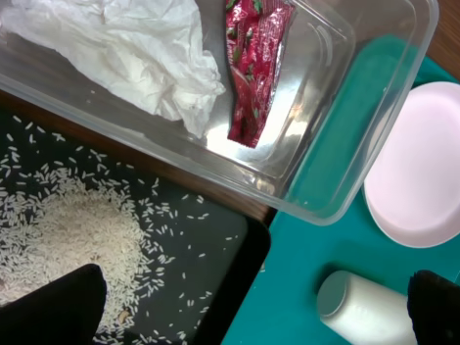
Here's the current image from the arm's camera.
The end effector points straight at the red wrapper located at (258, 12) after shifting 0mm to the right and 74mm up.
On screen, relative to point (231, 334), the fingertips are higher.
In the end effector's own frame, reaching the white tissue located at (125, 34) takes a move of 97mm to the left, 59mm up and 180mm forward.
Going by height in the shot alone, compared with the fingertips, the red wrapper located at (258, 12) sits higher.
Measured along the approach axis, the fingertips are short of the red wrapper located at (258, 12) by 215mm.
